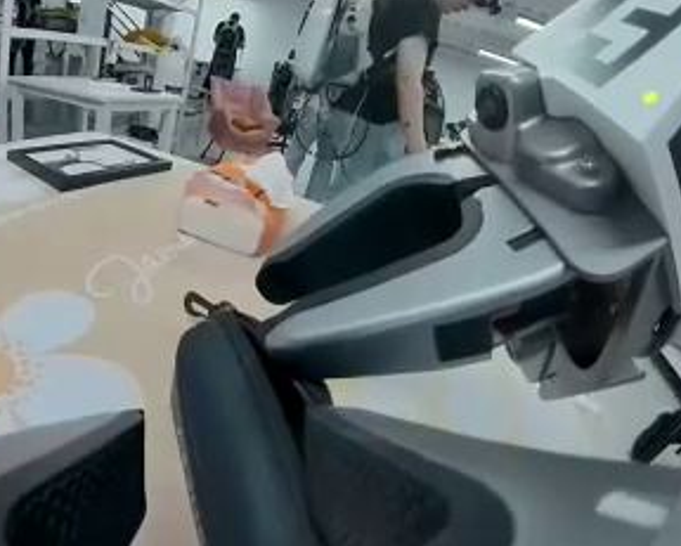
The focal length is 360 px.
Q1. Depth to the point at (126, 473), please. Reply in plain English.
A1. That's 7.1cm.

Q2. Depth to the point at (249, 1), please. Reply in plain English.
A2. That's 389.6cm.

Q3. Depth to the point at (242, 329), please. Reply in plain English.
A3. That's 13.9cm.

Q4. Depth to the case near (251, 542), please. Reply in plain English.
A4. That's 9.0cm.

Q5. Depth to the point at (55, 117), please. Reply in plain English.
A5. That's 210.2cm.

